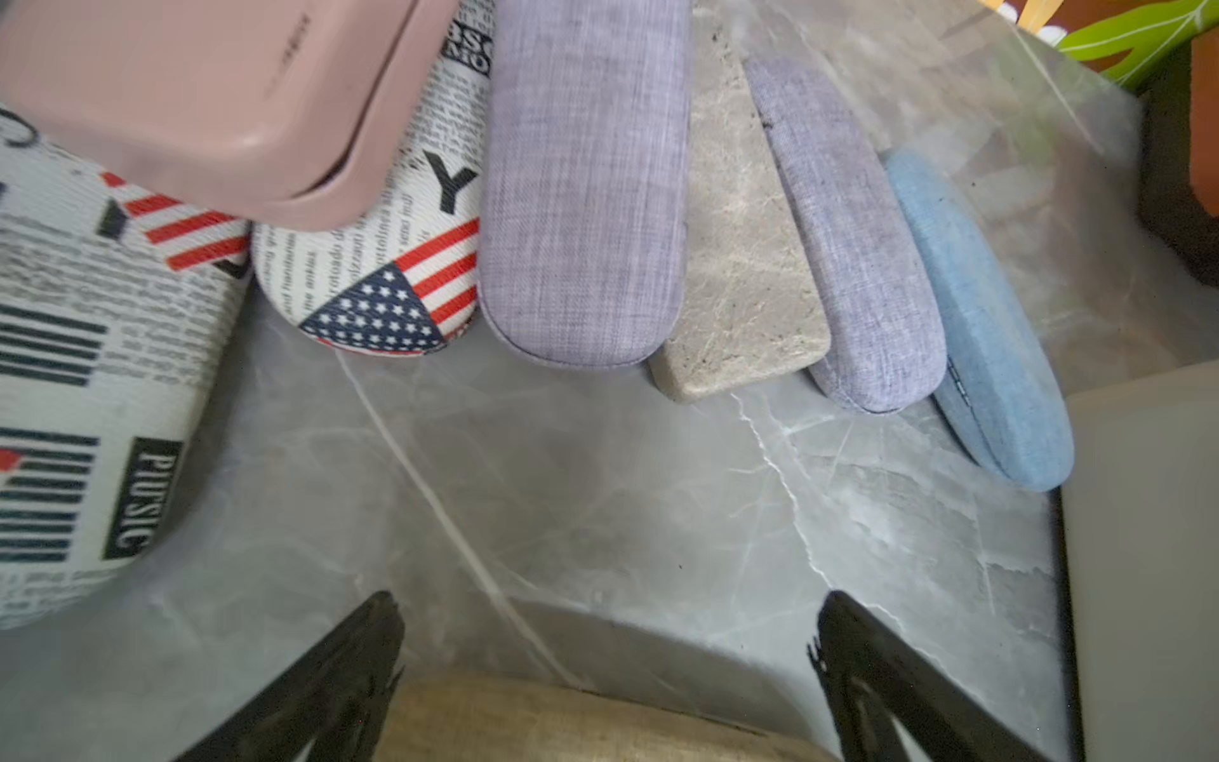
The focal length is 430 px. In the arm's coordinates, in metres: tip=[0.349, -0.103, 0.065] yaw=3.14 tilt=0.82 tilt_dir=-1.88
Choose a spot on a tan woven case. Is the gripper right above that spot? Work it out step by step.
Tan woven case: pixel (560, 722)
Where the gripper would land: (560, 584)
Error right in the image ≈ -0.003 m
Error up in the image ≈ -0.028 m
Image right, in the arm's axes = (cos(yaw), sin(yaw)) = (cos(3.14), sin(3.14)) = (-1.000, 0.002)
Image up, in the arm's axes = (-sin(yaw), cos(yaw)) = (-0.002, -1.000)
Move = error right × image right + error up × image up = -0.003 × (-1.000, 0.002) + (-0.028) × (-0.002, -1.000) = (0.003, 0.028) m
Target = tip + move = (0.349, -0.103) + (0.003, 0.028) = (0.352, -0.075) m
Distance to move = √(0.003² + 0.028²) = 0.028 m
Lined up (within 0.02 m)? 0.028 ≥ 0.02, so no
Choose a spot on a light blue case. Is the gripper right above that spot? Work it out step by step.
Light blue case: pixel (983, 330)
Where the gripper would land: (560, 584)
Error right in the image ≈ 0.176 m
Error up in the image ≈ 0.091 m
Image right, in the arm's axes = (cos(yaw), sin(yaw)) = (cos(3.14), sin(3.14)) = (-1.000, 0.002)
Image up, in the arm's axes = (-sin(yaw), cos(yaw)) = (-0.002, -1.000)
Move = error right × image right + error up × image up = 0.176 × (-1.000, 0.002) + 0.091 × (-0.002, -1.000) = (-0.176, -0.091) m
Target = tip + move = (0.349, -0.103) + (-0.176, -0.091) = (0.173, -0.194) m
Distance to move = √((-0.176)² + (-0.091)²) = 0.198 m
Lined up (within 0.02 m)? 0.198 ≥ 0.02, so no
